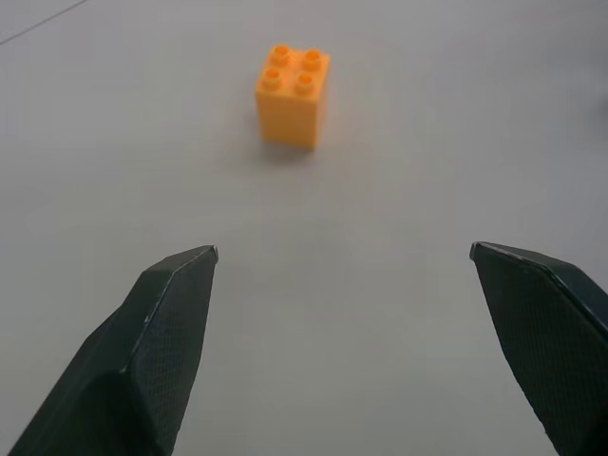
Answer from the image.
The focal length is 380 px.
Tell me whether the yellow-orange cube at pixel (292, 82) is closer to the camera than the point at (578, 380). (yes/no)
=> no
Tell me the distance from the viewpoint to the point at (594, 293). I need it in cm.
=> 6.5 cm
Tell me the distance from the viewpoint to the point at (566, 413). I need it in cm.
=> 6.5 cm
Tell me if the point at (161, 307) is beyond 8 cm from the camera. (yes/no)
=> no
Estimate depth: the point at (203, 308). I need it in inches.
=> 3.5 in
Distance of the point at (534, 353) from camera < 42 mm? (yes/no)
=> no
